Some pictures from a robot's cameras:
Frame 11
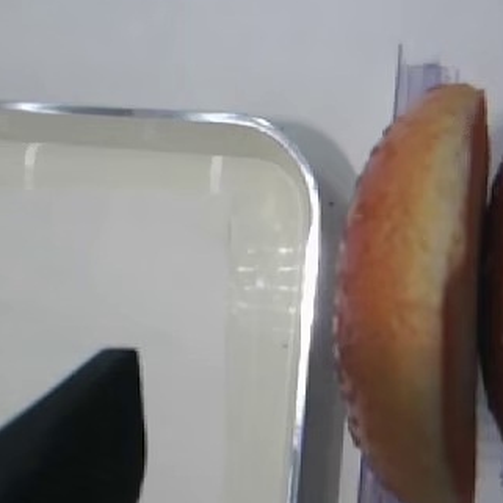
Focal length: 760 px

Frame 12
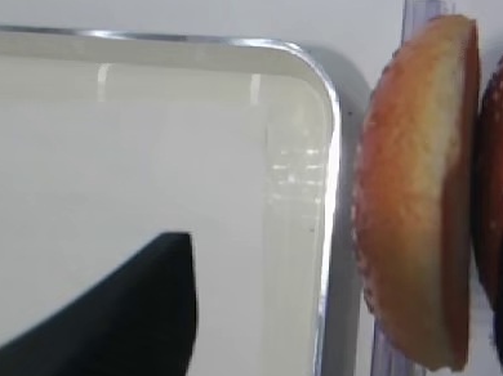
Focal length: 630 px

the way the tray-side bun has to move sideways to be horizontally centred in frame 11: left.
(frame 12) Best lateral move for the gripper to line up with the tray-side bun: right.
